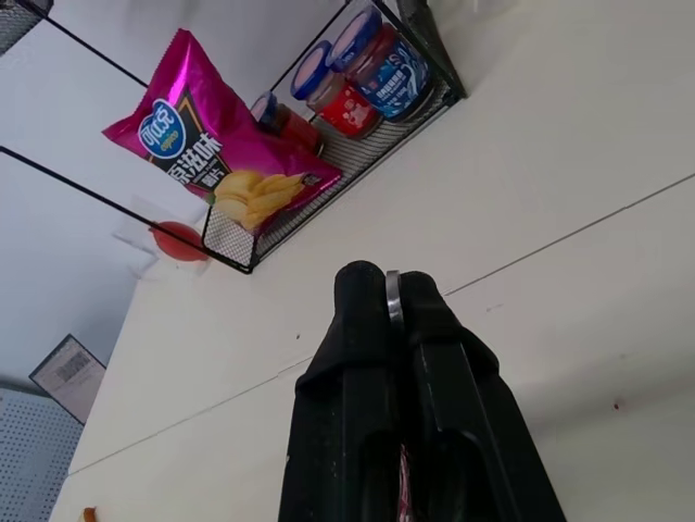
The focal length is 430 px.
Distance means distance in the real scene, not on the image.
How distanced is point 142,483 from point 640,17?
0.591m

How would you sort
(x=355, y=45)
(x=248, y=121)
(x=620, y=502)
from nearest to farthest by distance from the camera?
(x=620, y=502), (x=355, y=45), (x=248, y=121)

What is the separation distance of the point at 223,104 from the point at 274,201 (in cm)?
10.2

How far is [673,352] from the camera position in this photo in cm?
16.2

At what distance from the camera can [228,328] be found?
47.6cm

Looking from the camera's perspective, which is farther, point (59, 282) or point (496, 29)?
point (59, 282)

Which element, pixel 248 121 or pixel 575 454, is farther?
pixel 248 121

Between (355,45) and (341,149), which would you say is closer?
(355,45)

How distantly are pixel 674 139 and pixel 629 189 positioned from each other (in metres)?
0.030

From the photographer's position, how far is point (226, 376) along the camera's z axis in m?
0.429

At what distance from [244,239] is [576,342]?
427mm

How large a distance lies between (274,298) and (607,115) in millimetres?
310

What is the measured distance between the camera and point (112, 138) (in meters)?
0.421

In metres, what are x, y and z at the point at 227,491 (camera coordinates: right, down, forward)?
(-0.090, 0.181, 0.339)

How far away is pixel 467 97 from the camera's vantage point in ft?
1.115

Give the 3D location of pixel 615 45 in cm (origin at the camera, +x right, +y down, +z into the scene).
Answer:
(16.5, -13.1, 25.5)

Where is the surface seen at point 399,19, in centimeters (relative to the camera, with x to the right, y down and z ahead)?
(4.1, -17.2, 30.0)

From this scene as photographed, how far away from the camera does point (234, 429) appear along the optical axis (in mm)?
374

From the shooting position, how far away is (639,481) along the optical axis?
15.3 cm

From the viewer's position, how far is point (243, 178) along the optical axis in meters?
0.407

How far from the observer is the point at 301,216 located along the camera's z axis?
45.5cm

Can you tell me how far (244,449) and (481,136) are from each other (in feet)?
0.996

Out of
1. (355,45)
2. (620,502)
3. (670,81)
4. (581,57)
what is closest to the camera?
(620,502)
